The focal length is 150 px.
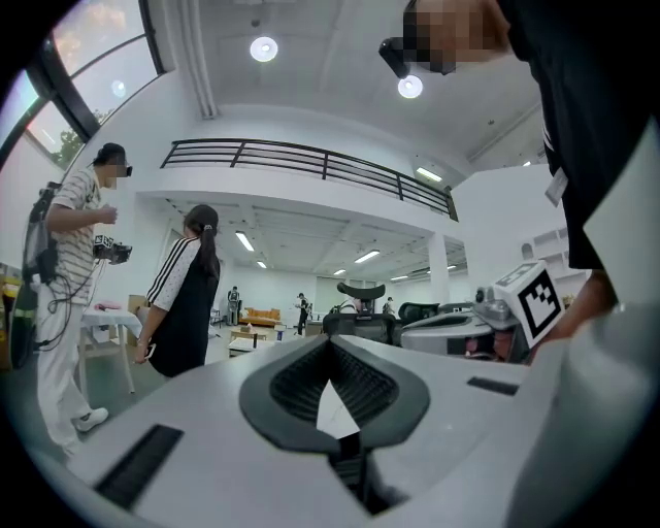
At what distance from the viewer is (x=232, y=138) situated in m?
2.115

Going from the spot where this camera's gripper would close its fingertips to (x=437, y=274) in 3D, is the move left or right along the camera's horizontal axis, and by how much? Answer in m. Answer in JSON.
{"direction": "right", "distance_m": 1.942}

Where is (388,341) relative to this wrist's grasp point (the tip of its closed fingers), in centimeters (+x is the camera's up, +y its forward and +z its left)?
(-59.4, 101.6, -46.6)

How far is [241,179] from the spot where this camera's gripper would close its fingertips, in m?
2.446

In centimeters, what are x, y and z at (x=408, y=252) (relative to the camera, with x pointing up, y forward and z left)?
(25.9, 403.2, -220.3)

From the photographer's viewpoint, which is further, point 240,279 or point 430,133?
point 240,279

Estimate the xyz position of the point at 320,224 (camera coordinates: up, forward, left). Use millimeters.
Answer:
(752, 3085, 184)

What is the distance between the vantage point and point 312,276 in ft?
21.272

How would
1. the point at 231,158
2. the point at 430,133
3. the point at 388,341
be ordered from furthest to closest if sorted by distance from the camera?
the point at 430,133 → the point at 231,158 → the point at 388,341

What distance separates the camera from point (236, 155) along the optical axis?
82.59 inches

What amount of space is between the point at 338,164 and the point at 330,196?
1.004m

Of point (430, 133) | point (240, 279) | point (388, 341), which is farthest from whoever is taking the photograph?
point (240, 279)

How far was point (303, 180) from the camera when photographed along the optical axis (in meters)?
2.076

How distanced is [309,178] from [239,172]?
1023mm

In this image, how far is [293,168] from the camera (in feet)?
7.627

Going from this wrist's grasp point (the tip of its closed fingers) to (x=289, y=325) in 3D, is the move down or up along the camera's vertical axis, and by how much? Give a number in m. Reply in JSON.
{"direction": "down", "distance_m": 2.596}

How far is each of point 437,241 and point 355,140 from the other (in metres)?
2.784

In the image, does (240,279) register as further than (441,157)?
Yes

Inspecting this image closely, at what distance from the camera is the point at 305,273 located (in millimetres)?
6443

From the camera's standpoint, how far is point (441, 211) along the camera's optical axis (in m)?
3.107

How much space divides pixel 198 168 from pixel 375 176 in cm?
308.3

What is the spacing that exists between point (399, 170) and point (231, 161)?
11.353 feet

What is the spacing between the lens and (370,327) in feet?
3.587

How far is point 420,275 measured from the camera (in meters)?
5.438

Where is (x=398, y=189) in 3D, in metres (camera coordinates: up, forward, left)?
(1.452, 2.808, -1.388)

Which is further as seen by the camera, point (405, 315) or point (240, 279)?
point (240, 279)

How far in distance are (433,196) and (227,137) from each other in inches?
180.09
